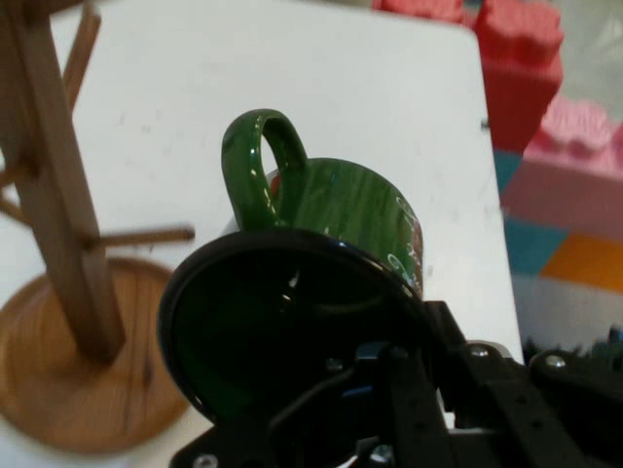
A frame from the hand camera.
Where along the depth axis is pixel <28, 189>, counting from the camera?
26.6 cm

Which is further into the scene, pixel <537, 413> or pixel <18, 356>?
pixel <18, 356>

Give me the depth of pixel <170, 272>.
46.4 cm

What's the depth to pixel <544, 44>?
88.3 cm

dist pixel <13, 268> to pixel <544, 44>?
77.8 cm

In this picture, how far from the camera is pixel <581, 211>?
113.3 cm

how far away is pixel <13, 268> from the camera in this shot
46.8 cm

